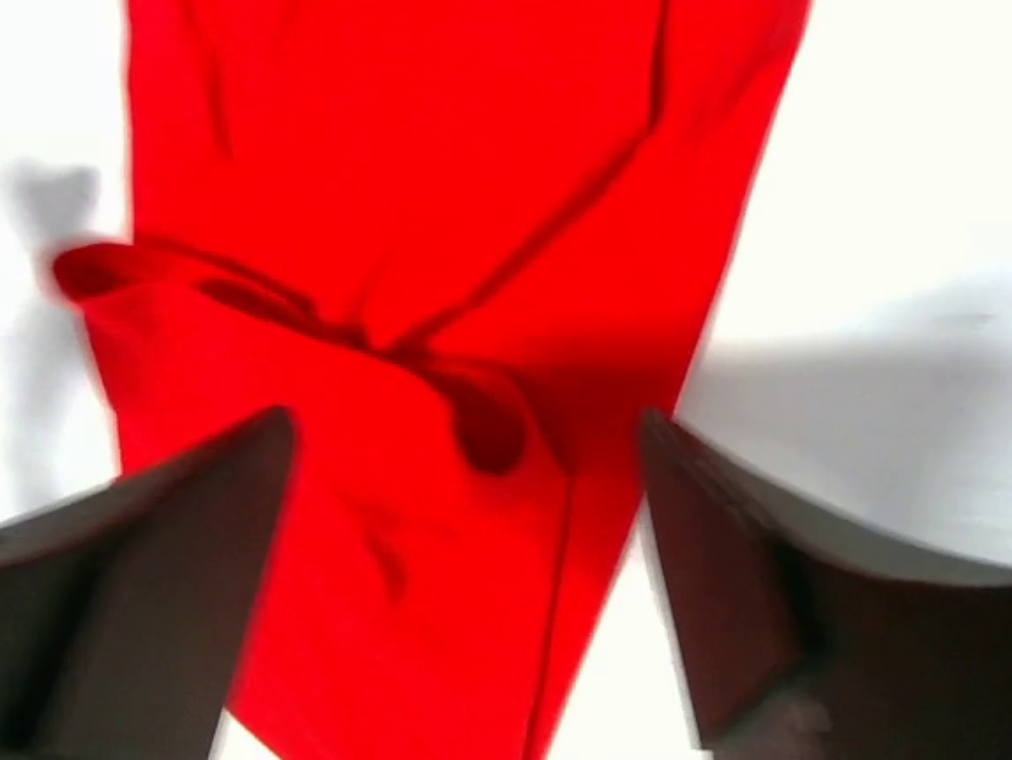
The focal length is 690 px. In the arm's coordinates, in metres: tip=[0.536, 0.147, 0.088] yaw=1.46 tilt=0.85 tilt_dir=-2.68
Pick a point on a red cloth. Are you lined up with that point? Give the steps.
Red cloth: at (445, 149)
Spot straight below the gripper: (590, 365)
Offset right in the picture ≈ -0.049 m
Offset up in the picture ≈ 0.063 m
Picture right, in the arm's axes = (cos(yaw), sin(yaw)) = (cos(1.46), sin(1.46)) = (0.111, 0.994)
Picture up, in the arm's axes = (-sin(yaw), cos(yaw)) = (-0.994, 0.111)
Move = offset right × picture right + offset up × picture up = -0.049 × (0.111, 0.994) + 0.063 × (-0.994, 0.111) = (-0.068, -0.042) m
Goal = tip + move = (0.536, 0.147) + (-0.068, -0.042) = (0.468, 0.105) m
Distance to move = √((-0.068)² + (-0.042)²) = 0.080 m
Lined up (within 0.02 m)? 0.080 ≥ 0.02, so no
